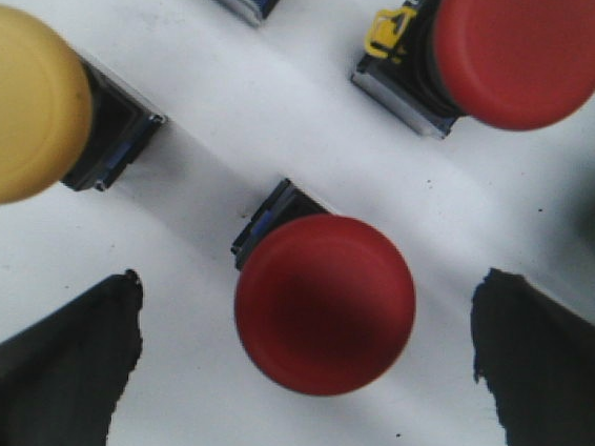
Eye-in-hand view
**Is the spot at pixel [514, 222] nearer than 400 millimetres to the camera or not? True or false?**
true

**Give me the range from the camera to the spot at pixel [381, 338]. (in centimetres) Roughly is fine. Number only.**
11

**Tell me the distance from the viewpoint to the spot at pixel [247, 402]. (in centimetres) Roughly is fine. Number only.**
19

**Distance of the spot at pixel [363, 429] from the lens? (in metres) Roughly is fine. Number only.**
0.19

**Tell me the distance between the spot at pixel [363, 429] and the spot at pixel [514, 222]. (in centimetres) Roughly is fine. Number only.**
9

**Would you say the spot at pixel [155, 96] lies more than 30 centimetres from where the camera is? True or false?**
false

